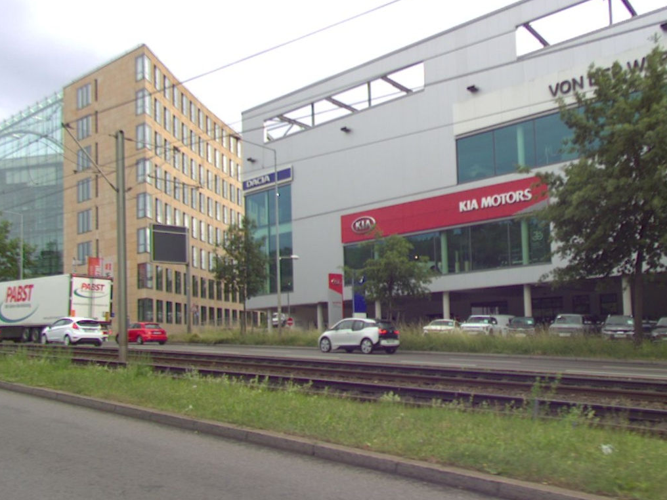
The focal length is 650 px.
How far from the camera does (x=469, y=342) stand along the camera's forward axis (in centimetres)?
2808

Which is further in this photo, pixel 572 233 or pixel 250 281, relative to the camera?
pixel 250 281

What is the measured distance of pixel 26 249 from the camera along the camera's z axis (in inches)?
2571

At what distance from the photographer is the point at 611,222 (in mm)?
24140

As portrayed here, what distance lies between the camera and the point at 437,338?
29469mm

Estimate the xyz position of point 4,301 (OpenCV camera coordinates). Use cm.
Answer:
(-2151, 341, 4564)

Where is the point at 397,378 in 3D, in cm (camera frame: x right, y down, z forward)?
(145, 278, 1440)

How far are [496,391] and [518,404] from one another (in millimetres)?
2001

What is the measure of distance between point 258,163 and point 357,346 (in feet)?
101

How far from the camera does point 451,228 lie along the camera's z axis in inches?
1638

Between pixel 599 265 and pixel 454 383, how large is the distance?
14442 millimetres

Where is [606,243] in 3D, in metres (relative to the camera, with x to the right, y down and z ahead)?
(10.14, -0.25, 23.41)

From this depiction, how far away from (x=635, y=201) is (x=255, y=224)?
24.8m

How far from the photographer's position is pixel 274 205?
128 ft

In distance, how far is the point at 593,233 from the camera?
77.4ft

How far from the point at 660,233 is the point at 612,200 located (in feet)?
7.98

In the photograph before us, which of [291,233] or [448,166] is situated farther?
[291,233]

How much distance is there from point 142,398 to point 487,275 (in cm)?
3182

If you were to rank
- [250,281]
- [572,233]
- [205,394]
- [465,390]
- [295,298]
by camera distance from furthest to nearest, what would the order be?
[295,298] → [250,281] → [572,233] → [465,390] → [205,394]

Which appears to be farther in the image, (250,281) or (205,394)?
(250,281)

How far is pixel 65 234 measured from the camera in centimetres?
7821

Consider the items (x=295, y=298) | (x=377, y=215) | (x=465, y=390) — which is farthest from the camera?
(x=295, y=298)

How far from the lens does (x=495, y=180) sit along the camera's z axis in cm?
3982
